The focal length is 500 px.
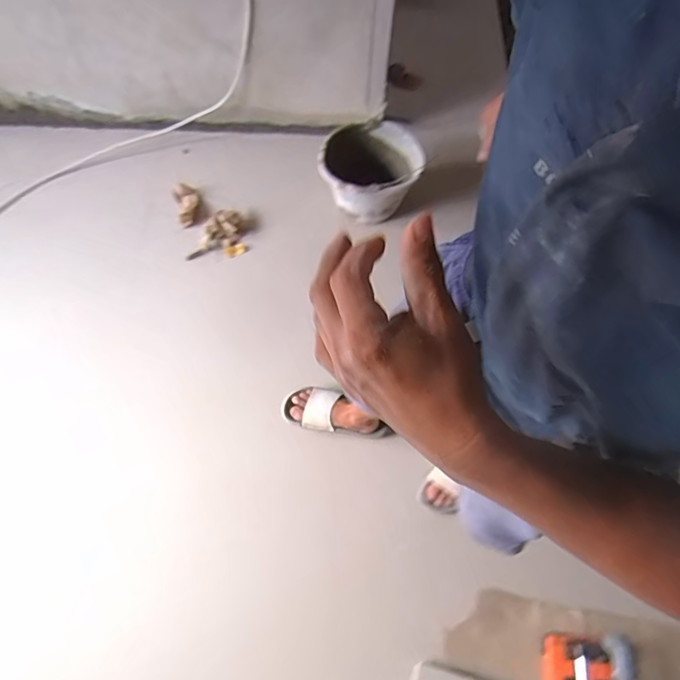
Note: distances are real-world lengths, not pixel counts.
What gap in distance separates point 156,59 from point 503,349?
145.0 cm

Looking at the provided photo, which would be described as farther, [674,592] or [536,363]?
[536,363]

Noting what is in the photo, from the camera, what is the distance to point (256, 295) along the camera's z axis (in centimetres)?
155.1

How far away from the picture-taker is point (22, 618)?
1222mm

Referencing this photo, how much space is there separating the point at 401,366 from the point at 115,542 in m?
1.389

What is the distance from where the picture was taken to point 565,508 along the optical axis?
0.259 metres

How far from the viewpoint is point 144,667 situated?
3.864ft

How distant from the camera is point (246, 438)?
5.082 feet

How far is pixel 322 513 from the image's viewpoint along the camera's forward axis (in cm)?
147.2

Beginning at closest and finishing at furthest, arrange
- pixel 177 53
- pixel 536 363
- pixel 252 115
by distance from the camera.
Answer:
1. pixel 536 363
2. pixel 177 53
3. pixel 252 115

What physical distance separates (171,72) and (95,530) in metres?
1.293

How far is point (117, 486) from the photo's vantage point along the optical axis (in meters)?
1.395

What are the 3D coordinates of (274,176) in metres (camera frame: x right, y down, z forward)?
(-0.227, -0.568, 1.725)

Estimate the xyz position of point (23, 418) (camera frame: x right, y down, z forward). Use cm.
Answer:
(-85.3, 21.1, 133.4)

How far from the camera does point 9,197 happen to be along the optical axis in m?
1.550

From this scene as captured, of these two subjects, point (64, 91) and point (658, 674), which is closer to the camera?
point (658, 674)

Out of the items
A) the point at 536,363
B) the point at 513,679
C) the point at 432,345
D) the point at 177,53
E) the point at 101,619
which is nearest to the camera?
the point at 432,345

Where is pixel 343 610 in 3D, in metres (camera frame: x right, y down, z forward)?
(0.009, 0.695, 1.271)

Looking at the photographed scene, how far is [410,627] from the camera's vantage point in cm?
116.4

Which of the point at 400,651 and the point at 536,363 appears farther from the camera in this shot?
the point at 400,651

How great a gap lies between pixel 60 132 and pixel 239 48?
2.390ft

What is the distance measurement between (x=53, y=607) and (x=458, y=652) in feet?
3.277

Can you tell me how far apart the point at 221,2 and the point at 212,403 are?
1078 millimetres
